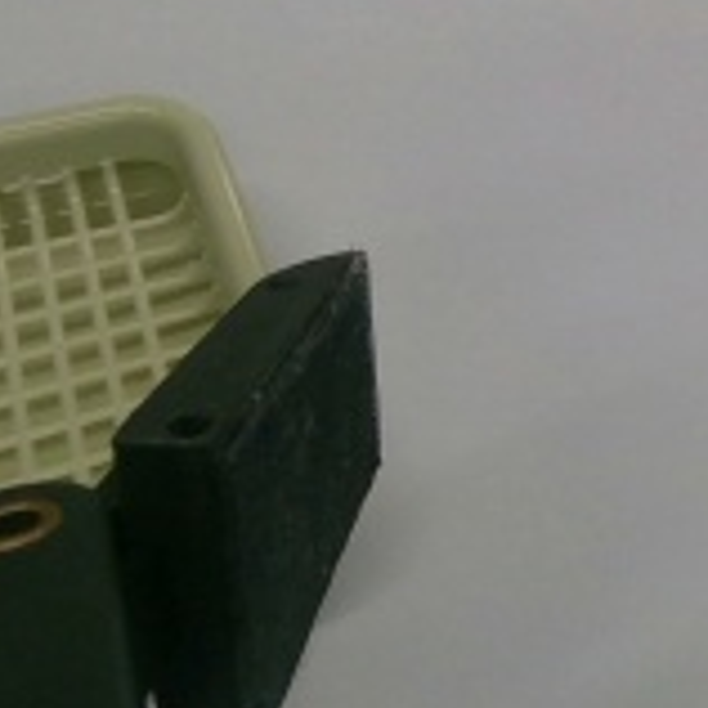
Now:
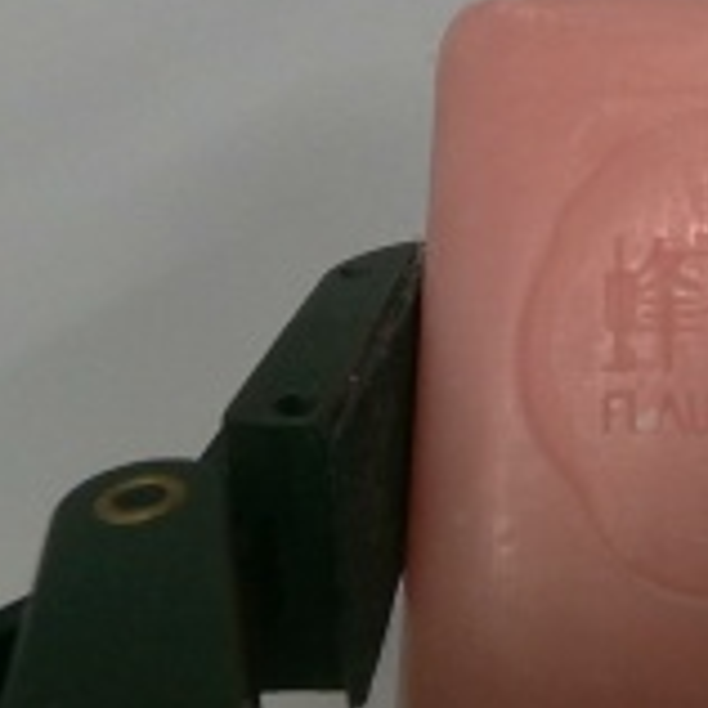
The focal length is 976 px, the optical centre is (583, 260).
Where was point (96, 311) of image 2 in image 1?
[683, 305]
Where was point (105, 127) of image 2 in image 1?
[679, 208]
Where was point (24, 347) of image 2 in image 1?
[641, 316]
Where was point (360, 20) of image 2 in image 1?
out of view
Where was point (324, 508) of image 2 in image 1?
on the gripper
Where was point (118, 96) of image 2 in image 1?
[686, 193]
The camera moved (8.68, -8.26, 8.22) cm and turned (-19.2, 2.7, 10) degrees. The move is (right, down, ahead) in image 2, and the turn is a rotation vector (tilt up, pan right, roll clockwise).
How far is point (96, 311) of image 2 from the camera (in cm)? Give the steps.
Match in image 1: (683, 305)
Lens distortion: small
Corrected for the turn = (683, 305) rotated by (19.2, -2.7, -10) degrees = (617, -43)
Disparity in x = 617 - 96 = 521 px
Pixels from centre = 617 - 583 = 34 px
Depth = (focal length · move right - pixels from centre · move ahead) / disparity = (976 · 8.68 - 34 · 8.22) / 521 = (8471.68 - 279.48) / 521 = 8192.2 / 521 = 15.7 cm
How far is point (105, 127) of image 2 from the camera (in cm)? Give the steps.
Match in image 1: (679, 208)
Lens distortion: small
Corrected for the turn = (679, 208) rotated by (19.2, -2.7, -10) degrees = (597, -150)
Disparity in x = 597 - 105 = 492 px
Pixels from centre = 597 - 583 = 14 px
Depth = (focal length · move right - pixels from centre · move ahead) / disparity = (976 · 8.68 - 14 · 8.22) / 492 = (8471.68 - 115.08) / 492 = 8356.6 / 492 = 17.0 cm
